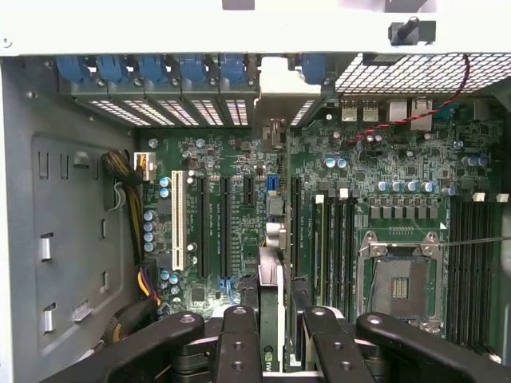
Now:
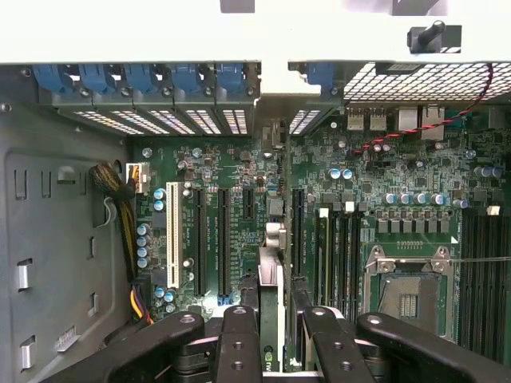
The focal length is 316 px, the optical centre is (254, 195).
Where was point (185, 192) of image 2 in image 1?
[189, 180]
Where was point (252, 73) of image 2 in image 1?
[252, 65]
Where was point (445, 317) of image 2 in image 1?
[435, 299]
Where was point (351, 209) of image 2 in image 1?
[345, 196]
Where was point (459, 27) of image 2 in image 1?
[433, 22]
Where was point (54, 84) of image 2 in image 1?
[74, 74]
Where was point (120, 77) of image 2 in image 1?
[133, 69]
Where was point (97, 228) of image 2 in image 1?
[107, 211]
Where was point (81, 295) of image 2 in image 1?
[94, 272]
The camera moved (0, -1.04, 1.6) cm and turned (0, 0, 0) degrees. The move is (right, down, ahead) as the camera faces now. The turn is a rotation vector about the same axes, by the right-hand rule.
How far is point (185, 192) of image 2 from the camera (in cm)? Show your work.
In image 1: (189, 180)
Lens distortion: small
Corrected for the turn = (189, 180) rotated by (0, 0, 0) degrees = (189, 180)
Disparity in y = 180 - 192 = -12 px
Pixels from centre = 180 - 195 = -15 px
Depth = (focal length * move down - pixels from centre * move ahead) / disparity = (316 * (-1.04) - (-15) * 1.6) / (-12) = (-328.64 - (-24)) / (-12) = -304.64 / (-12) = 25.4 cm
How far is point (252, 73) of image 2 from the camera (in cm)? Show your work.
In image 1: (252, 65)
Lens distortion: small
Corrected for the turn = (252, 65) rotated by (0, 0, 0) degrees = (252, 65)
Disparity in y = 65 - 73 = -8 px, too small to triangulate
Depth ≈ 15.3 cm
